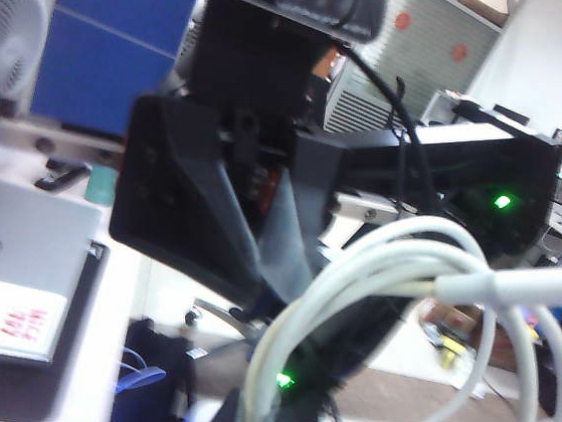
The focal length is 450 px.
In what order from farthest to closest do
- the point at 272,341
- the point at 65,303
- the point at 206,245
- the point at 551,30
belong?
1. the point at 551,30
2. the point at 65,303
3. the point at 206,245
4. the point at 272,341

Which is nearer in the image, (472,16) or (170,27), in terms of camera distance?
(170,27)

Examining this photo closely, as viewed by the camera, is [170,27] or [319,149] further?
[170,27]

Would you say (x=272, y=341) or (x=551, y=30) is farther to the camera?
(x=551, y=30)

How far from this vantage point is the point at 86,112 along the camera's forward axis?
8.262 feet

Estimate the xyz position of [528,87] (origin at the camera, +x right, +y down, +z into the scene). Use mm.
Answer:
(2631, -1316, 4737)

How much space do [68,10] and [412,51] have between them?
3792 mm

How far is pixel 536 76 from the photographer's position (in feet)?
15.30

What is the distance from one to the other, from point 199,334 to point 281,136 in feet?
5.35

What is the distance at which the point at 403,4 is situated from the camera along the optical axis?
4796 millimetres

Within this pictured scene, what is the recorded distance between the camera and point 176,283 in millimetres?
1974

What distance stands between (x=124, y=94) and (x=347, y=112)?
9.706ft

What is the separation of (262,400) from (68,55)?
8.707ft

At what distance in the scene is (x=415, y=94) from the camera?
5267 mm

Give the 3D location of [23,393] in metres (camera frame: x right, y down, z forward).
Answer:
(-0.242, 0.172, 0.435)

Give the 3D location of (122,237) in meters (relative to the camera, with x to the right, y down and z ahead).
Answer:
(-0.061, 0.010, 0.178)

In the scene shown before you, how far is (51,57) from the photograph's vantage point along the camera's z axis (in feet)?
7.74

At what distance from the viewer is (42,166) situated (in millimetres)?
798

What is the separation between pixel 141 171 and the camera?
17.5 cm

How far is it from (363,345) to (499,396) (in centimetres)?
217.7

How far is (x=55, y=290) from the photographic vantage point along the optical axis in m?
0.55

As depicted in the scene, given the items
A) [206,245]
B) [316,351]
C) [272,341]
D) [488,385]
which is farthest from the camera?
[488,385]

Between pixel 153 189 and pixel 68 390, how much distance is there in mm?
377
